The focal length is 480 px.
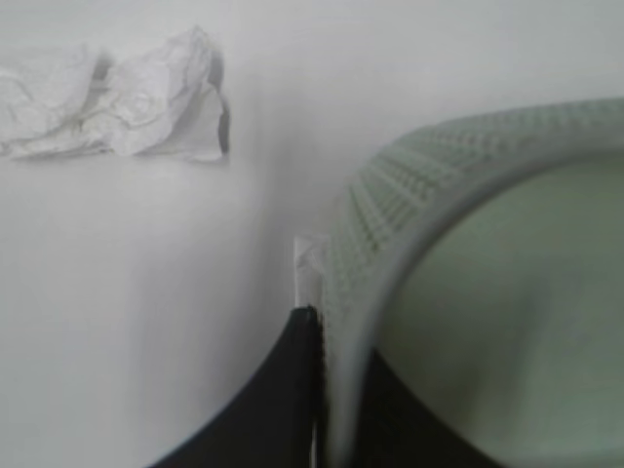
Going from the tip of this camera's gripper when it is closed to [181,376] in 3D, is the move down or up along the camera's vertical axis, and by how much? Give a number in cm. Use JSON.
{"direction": "down", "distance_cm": 3.2}

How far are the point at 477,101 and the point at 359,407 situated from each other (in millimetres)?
156

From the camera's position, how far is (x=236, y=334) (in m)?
0.199

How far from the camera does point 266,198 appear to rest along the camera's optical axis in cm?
19.3

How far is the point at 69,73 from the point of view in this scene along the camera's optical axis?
0.165 m

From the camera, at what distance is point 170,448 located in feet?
0.663

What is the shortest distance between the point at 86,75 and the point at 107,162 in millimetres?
32

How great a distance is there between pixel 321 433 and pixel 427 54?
0.501ft

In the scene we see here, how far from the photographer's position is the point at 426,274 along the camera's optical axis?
0.152 m

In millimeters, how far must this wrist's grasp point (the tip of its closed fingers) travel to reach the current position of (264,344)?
87

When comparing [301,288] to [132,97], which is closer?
[132,97]

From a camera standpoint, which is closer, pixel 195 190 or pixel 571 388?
pixel 571 388

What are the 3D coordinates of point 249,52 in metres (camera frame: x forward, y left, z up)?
(0.183, 0.025, 0.064)

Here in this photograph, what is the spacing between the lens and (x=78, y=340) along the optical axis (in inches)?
7.49

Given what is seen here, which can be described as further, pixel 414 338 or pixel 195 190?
pixel 195 190

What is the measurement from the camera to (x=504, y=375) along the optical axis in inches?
6.28

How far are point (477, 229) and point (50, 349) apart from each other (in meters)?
0.166

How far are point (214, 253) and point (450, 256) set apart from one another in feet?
0.307

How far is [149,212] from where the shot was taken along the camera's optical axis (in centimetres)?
18.7

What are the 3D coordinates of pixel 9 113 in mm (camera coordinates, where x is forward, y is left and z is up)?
(163, 103, 36)

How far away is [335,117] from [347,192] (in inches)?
1.20

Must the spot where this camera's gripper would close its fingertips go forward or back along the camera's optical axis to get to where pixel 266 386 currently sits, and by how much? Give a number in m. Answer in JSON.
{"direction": "back", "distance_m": 0.037}

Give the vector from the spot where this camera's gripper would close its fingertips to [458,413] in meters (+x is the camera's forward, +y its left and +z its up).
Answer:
(0.039, -0.045, -0.031)

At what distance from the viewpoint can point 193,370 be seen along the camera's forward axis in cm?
19.9

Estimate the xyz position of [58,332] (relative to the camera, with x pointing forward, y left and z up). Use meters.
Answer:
(0.189, 0.100, -0.044)
